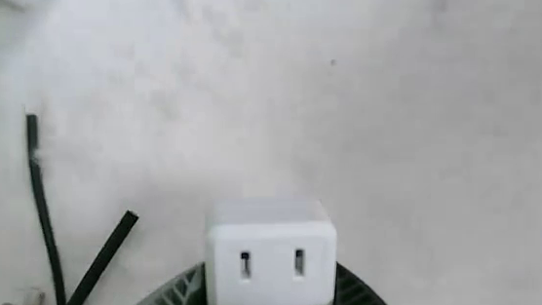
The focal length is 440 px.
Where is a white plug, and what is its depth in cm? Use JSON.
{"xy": [270, 247], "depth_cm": 10.6}
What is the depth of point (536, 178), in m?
0.152
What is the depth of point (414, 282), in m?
0.158
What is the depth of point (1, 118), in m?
0.162
